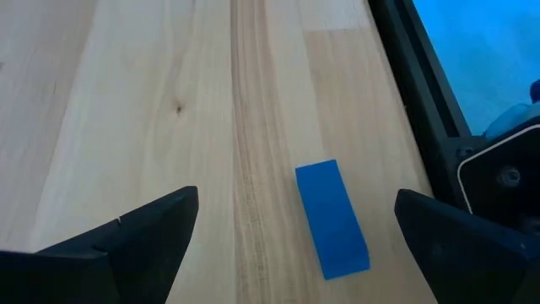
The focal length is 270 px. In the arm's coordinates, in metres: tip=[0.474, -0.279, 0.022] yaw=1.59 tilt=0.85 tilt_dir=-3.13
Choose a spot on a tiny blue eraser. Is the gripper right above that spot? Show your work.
Tiny blue eraser: pixel (332, 219)
Spot straight below the gripper: (293, 217)
Gap right in the picture ~ 0.017 m
Gap up in the picture ~ -0.003 m
Picture right, in the arm's axes = (cos(yaw), sin(yaw)) = (cos(1.59), sin(1.59)) = (-0.019, 1.000)
Picture up, in the arm's axes = (-sin(yaw), cos(yaw)) = (-1.000, -0.019)
Move = gap right * picture right + gap up * picture up = 0.017 * (-0.019, 1.000) + (-0.003) * (-1.000, -0.019) = (0.003, 0.017) m
New position = tip + move = (0.474, -0.279) + (0.003, 0.017) = (0.477, -0.262) m
Distance to move = sqrt(0.003**2 + 0.017**2) = 0.017 m
Lined up (within 0.02 m)? 0.017 < 0.02, so yes
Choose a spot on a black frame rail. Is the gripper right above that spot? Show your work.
Black frame rail: pixel (421, 93)
Spot straight below the gripper: (293, 217)
Gap right in the picture ~ 0.073 m
Gap up in the picture ~ 0.068 m
Picture right, in the arm's axes = (cos(yaw), sin(yaw)) = (cos(1.59), sin(1.59)) = (-0.019, 1.000)
Picture up, in the arm's axes = (-sin(yaw), cos(yaw)) = (-1.000, -0.019)
Move = gap right * picture right + gap up * picture up = 0.073 * (-0.019, 1.000) + 0.068 * (-1.000, -0.019) = (-0.069, 0.072) m
New position = tip + move = (0.474, -0.279) + (-0.069, 0.072) = (0.405, -0.207) m
Distance to move = sqrt((-0.069)**2 + 0.072**2) = 0.100 m
Lined up (within 0.02 m)? 0.100 >= 0.02, so no
